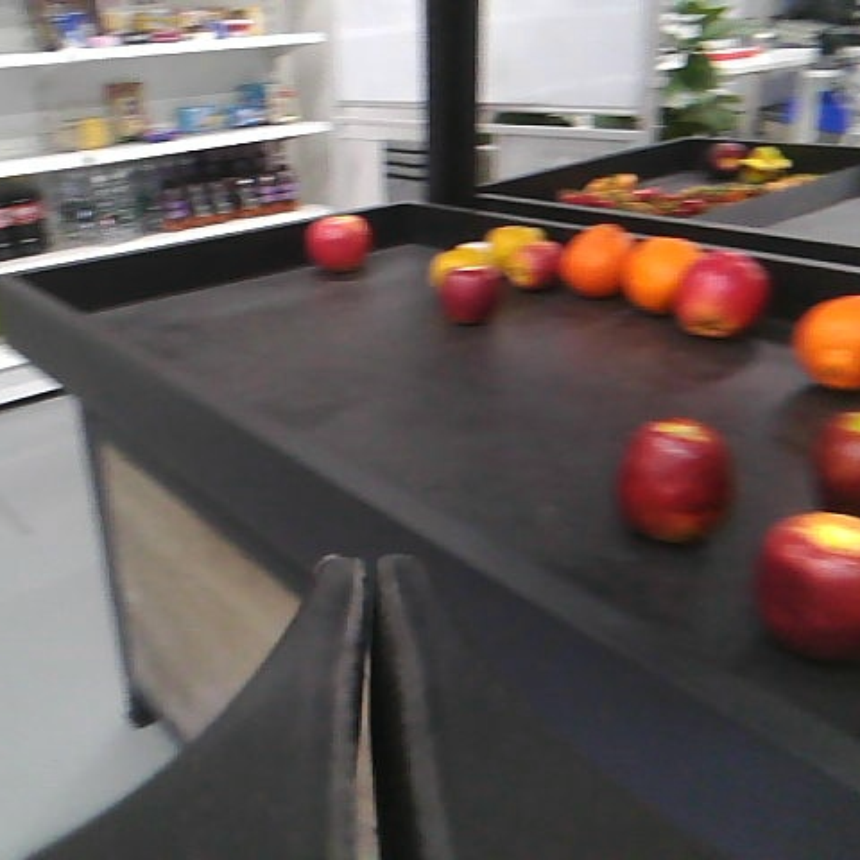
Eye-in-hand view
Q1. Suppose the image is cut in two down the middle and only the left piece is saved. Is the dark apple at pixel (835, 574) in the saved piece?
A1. No.

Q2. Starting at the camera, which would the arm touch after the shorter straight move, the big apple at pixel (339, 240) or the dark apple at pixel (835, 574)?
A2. The dark apple.

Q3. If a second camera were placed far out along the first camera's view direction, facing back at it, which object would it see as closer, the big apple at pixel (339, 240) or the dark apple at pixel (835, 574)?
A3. The big apple.

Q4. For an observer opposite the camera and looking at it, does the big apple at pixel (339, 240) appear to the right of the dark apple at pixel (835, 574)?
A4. Yes.

